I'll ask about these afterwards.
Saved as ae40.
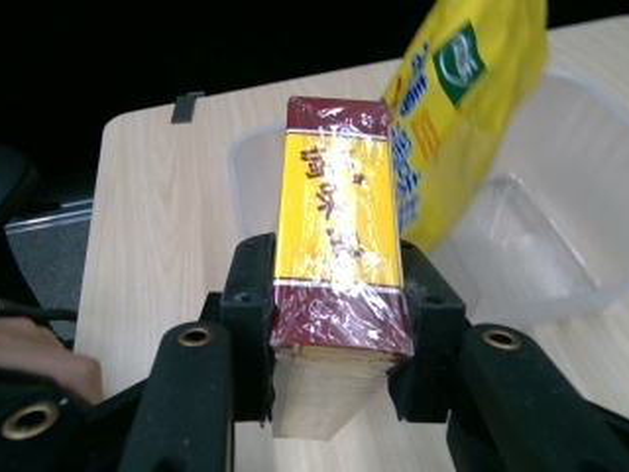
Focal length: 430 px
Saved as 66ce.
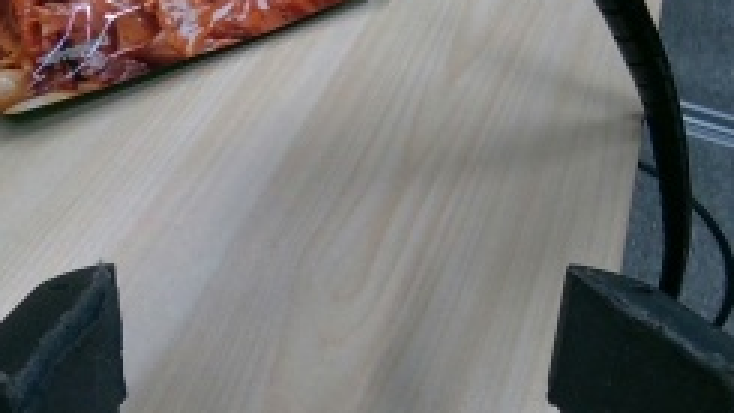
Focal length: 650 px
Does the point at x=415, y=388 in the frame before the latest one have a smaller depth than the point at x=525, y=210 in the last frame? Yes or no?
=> yes
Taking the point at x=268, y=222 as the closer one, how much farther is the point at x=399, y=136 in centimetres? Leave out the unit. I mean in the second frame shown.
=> 3.1
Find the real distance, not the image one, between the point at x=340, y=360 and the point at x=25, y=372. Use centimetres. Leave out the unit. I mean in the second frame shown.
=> 10.7
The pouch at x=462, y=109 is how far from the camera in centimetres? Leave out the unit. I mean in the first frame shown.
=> 16.4
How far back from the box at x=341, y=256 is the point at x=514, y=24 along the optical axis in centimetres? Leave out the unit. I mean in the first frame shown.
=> 6.8
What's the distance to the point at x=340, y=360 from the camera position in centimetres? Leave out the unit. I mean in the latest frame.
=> 16.5
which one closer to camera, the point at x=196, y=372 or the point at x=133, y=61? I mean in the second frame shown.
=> point at x=196, y=372
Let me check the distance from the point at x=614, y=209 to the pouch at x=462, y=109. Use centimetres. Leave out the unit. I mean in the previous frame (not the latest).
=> 18.1
